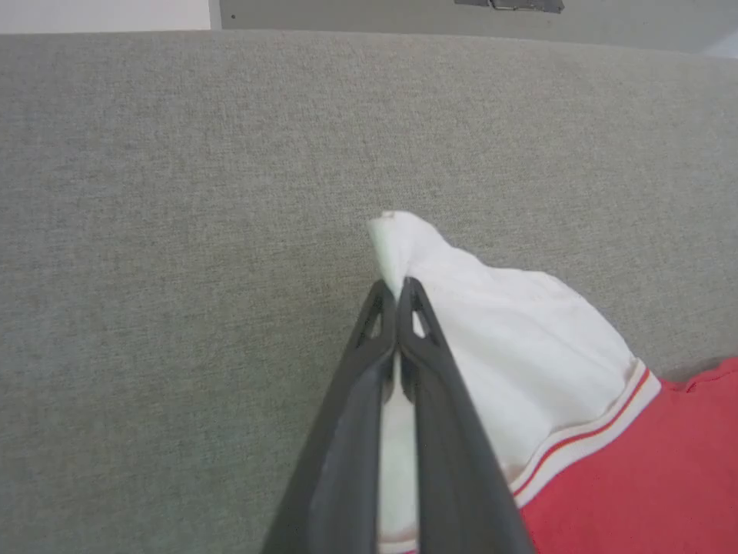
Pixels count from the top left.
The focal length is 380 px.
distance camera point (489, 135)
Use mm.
The depth is 186 millimeters.

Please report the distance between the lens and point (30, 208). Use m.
Maybe 0.138 meters.

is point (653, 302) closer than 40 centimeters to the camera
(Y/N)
Y.

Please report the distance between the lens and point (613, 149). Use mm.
Roughly 202 millimeters.

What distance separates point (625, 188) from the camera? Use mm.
It's roughly 197 millimeters from the lens.

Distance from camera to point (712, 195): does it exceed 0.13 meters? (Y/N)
Y.

